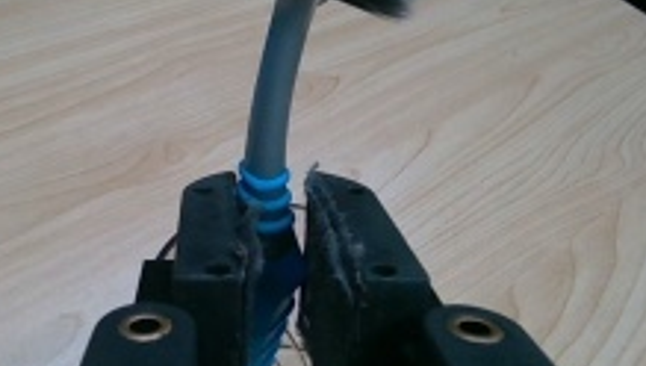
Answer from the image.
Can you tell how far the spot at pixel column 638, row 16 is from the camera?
564 mm
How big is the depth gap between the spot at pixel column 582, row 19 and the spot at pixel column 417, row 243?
201 mm
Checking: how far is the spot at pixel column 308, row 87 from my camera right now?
390 mm
